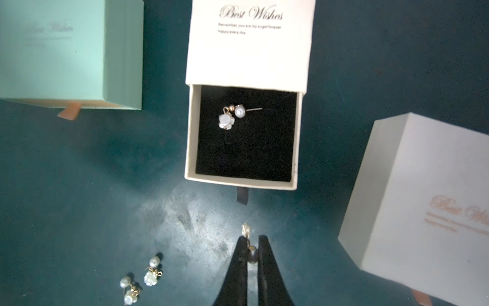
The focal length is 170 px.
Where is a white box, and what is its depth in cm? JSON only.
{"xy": [250, 40], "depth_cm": 11.2}
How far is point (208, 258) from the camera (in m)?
0.153
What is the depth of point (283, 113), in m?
0.128
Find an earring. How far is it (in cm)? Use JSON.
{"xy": [151, 275], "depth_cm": 15.6}
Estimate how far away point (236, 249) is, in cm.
8.7
